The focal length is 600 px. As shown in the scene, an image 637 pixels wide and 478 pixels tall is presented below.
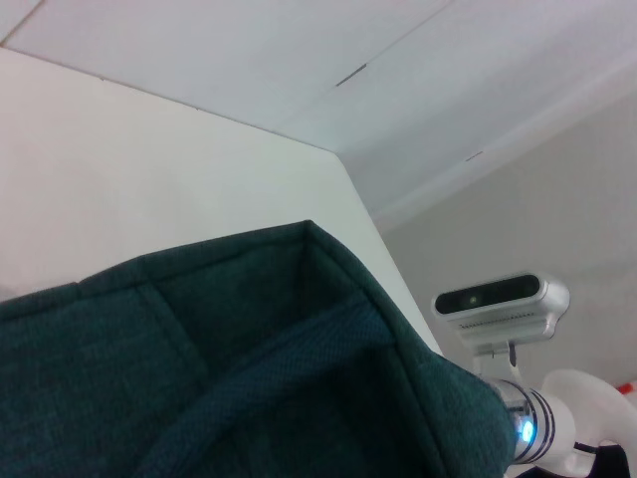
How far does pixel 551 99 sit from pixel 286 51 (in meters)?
0.735

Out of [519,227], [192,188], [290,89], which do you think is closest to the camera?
[192,188]

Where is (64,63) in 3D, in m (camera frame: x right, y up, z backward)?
(-0.191, 0.138, -0.472)

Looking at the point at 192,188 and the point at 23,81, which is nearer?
the point at 23,81

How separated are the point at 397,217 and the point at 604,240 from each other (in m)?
0.502

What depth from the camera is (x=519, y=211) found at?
152.4 centimetres

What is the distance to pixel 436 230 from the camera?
1604 millimetres

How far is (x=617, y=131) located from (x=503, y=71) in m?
0.642

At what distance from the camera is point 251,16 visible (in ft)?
1.714

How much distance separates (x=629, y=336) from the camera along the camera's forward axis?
1570mm

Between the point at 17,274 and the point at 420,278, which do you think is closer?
the point at 17,274

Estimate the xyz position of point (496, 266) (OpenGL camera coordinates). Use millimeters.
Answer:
(478, -62, -1586)

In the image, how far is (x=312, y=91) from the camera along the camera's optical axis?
2.324ft

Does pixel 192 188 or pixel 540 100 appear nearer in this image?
pixel 192 188

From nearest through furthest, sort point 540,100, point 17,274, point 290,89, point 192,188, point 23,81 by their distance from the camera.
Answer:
point 17,274 < point 23,81 < point 192,188 < point 290,89 < point 540,100

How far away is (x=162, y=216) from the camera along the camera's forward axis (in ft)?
1.607

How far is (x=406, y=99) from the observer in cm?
85.8

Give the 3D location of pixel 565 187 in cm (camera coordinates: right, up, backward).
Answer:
(61.0, 13.2, -147.3)

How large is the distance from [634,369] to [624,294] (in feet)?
0.737

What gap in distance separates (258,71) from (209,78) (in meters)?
0.053

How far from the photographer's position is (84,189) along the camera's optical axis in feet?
1.401

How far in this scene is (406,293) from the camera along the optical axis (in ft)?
3.013

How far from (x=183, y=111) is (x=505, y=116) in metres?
0.724
